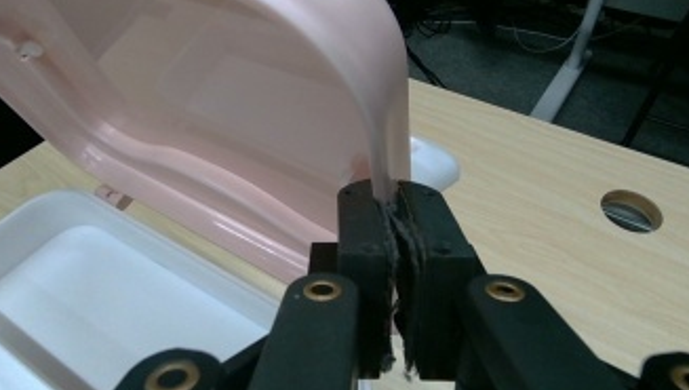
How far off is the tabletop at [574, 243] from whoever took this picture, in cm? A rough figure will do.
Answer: 38
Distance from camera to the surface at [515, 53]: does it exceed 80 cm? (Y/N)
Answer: Y
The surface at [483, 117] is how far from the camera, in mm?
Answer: 494
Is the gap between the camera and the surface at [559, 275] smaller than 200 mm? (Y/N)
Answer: N
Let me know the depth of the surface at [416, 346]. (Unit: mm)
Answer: 80
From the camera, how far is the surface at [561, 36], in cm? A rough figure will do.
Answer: 171
